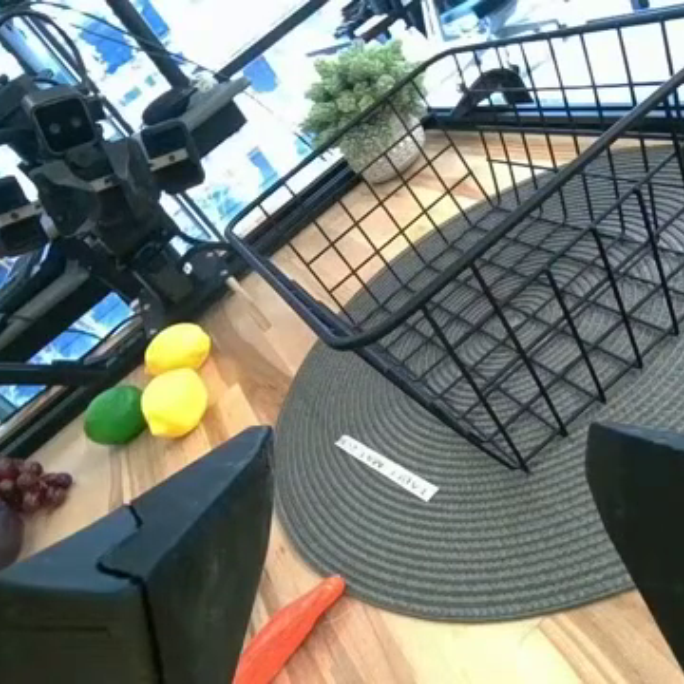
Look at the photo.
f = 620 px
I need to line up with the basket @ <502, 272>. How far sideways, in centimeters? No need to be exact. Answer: 8 centimeters to the right
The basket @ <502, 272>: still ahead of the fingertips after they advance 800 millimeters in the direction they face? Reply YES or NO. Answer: NO
